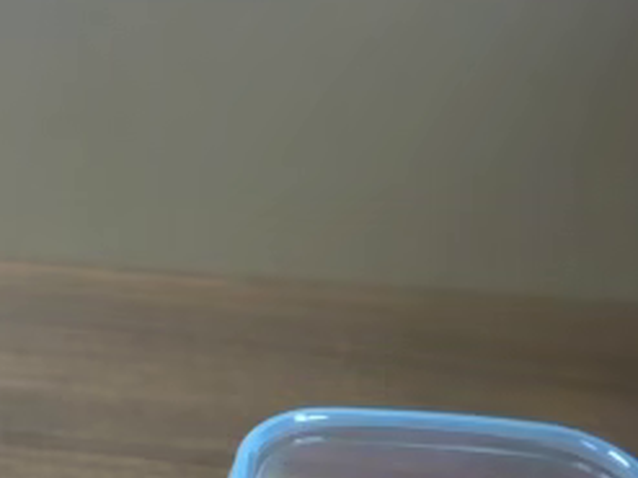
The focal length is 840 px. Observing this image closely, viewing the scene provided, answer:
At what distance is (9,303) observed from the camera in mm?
549

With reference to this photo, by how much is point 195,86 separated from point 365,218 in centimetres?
15.5

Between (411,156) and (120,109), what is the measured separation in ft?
0.681

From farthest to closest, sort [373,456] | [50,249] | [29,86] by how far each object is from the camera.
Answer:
[50,249] → [29,86] → [373,456]

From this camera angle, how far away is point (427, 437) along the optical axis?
1.109ft

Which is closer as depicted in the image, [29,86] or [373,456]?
[373,456]

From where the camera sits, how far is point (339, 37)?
57.6 cm

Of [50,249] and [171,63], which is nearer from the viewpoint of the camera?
[171,63]

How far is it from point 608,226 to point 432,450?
352mm

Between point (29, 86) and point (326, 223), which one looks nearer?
point (29, 86)

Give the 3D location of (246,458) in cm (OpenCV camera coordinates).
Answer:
(-2.7, 8.1, 30.3)

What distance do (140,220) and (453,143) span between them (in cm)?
23.0

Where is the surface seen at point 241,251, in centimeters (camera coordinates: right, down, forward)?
(-5.9, 1.0, 62.6)

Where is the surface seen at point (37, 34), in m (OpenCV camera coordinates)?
(-0.192, -0.138, 0.561)

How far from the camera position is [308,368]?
51.3cm

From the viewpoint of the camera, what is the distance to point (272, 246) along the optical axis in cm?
62.6

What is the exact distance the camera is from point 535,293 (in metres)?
0.654

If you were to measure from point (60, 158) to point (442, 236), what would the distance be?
0.284 m

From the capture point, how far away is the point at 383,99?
0.593m

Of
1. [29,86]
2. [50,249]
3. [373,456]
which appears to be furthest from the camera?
[50,249]

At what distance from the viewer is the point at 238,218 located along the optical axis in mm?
617

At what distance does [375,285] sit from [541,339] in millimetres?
125

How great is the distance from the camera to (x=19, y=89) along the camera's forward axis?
0.572 metres
